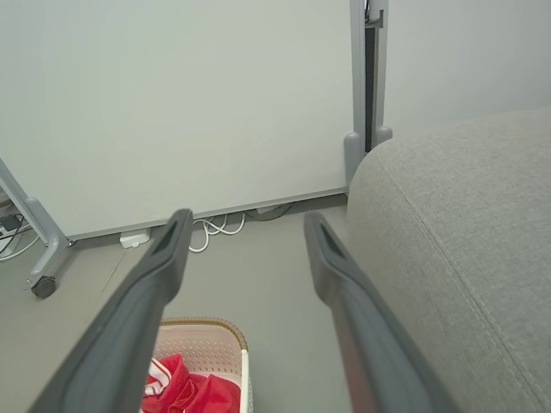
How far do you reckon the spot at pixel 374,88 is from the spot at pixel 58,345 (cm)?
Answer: Roughly 97.5 cm.
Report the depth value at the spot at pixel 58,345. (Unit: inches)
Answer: The spot at pixel 58,345 sits about 24.3 in away.
